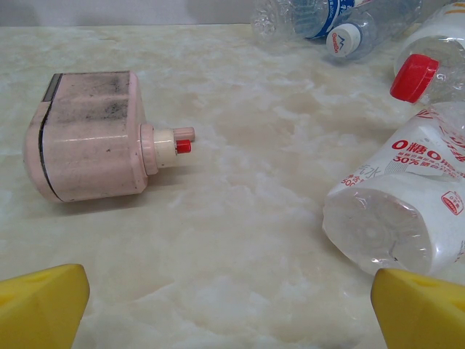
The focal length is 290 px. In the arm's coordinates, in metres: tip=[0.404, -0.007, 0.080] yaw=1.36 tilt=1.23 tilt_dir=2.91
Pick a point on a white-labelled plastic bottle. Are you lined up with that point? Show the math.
White-labelled plastic bottle: pixel (407, 218)
Going straight down, the gripper lands at: (222, 338)
Offset right in the picture ≈ 0.080 m
Offset up in the picture ≈ 0.036 m
Picture right, in the arm's axes = (cos(yaw), sin(yaw)) = (cos(1.36), sin(1.36)) = (0.209, 0.978)
Picture up, in the arm's axes = (-sin(yaw), cos(yaw)) = (-0.978, 0.209)
Move = offset right * picture right + offset up * picture up = 0.080 * (0.209, 0.978) + 0.036 * (-0.978, 0.209) = (-0.018, 0.086) m
Goal = tip + move = (0.404, -0.007) + (-0.018, 0.086) = (0.386, 0.079) m
Distance to move = sqrt((-0.018)^2 + 0.086^2) = 0.088 m
Lined up (within 0.02 m)? 0.088 >= 0.02, so no
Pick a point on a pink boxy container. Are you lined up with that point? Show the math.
Pink boxy container: pixel (87, 145)
Going straight down, the gripper lands at: (222, 338)
Offset right in the picture ≈ -0.078 m
Offset up in the picture ≈ 0.079 m
Picture right, in the arm's axes = (cos(yaw), sin(yaw)) = (cos(1.36), sin(1.36)) = (0.209, 0.978)
Picture up, in the arm's axes = (-sin(yaw), cos(yaw)) = (-0.978, 0.209)
Move = offset right * picture right + offset up * picture up = -0.078 * (0.209, 0.978) + 0.079 * (-0.978, 0.209) = (-0.094, -0.060) m
Goal = tip + move = (0.404, -0.007) + (-0.094, -0.060) = (0.310, -0.067) m
Distance to move = sqrt((-0.094)^2 + (-0.060)^2) = 0.112 m
Lined up (within 0.02 m)? 0.112 >= 0.02, so no
